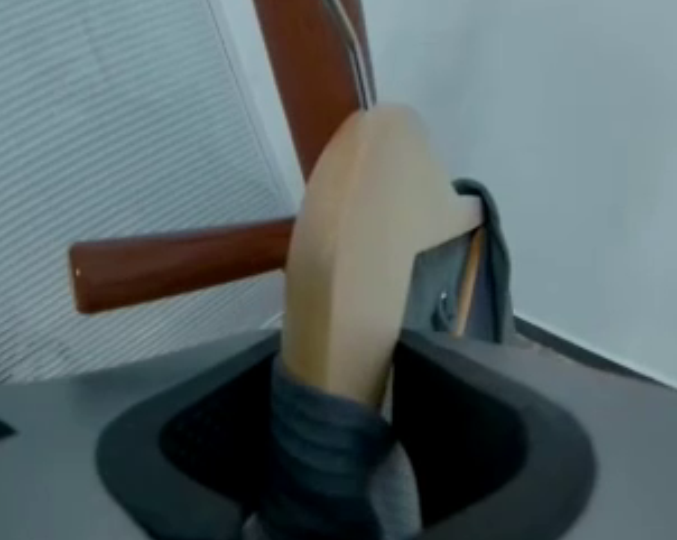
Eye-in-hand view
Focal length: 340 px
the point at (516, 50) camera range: 46.4 cm
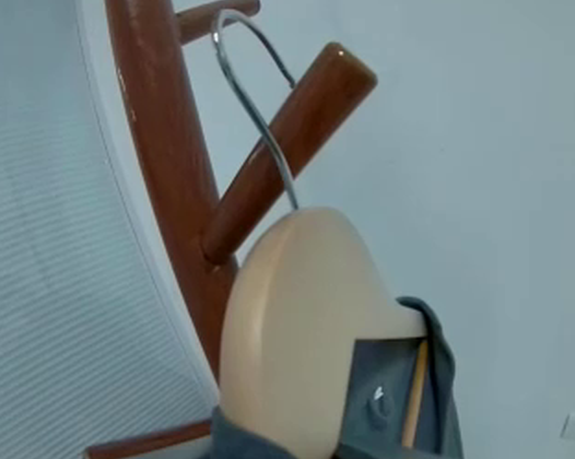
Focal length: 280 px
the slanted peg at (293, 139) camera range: 8.2 cm
